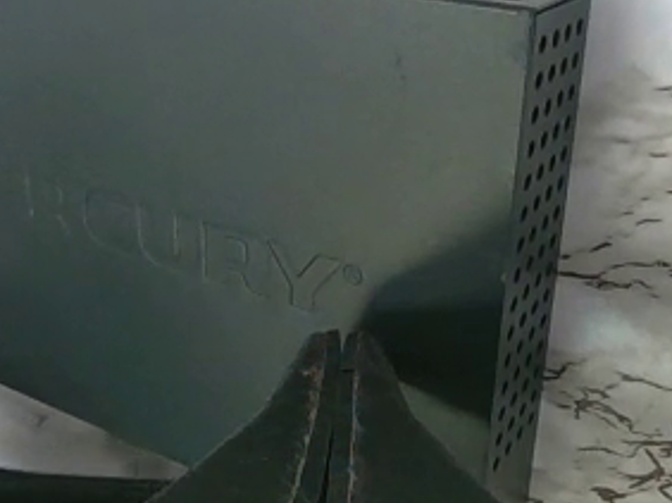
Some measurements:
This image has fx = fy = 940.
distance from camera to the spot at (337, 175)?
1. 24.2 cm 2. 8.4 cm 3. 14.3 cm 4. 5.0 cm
3
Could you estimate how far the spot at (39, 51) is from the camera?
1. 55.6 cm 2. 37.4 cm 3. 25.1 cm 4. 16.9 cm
4
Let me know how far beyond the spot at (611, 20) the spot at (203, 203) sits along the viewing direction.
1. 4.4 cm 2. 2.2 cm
2
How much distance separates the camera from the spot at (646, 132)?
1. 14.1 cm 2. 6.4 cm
1
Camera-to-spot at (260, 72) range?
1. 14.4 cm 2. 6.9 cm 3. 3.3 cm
1
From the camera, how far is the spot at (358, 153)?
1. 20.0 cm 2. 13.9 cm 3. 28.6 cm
2
